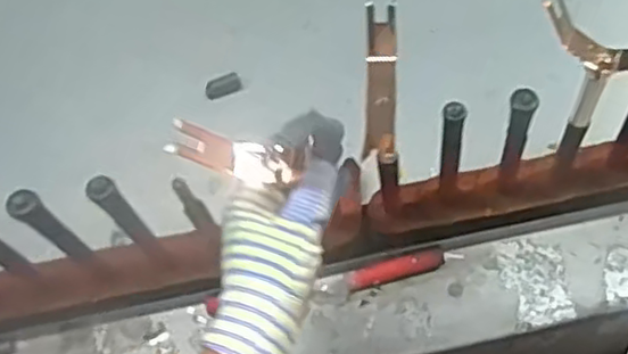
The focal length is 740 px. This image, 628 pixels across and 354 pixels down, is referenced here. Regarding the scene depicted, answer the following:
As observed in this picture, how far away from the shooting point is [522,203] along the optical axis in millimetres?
625

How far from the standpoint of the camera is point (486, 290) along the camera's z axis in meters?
0.62

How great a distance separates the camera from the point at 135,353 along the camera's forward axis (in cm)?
64.2

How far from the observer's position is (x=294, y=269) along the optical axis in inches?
16.93

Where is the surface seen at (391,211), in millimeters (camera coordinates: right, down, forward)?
(68, 30, 625)

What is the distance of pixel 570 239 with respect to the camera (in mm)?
640

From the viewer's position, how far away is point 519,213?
63.1 cm

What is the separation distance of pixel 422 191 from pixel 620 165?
17.7 centimetres

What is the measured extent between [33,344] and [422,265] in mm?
345

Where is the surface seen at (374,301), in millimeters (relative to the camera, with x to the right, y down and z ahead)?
(55, 109, 635)

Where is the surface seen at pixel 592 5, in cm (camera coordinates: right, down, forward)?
(28.9, -17.6, 75.6)

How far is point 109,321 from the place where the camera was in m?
0.66

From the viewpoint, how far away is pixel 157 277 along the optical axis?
0.64m

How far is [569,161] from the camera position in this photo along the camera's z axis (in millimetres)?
606

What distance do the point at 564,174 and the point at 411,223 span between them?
139 millimetres
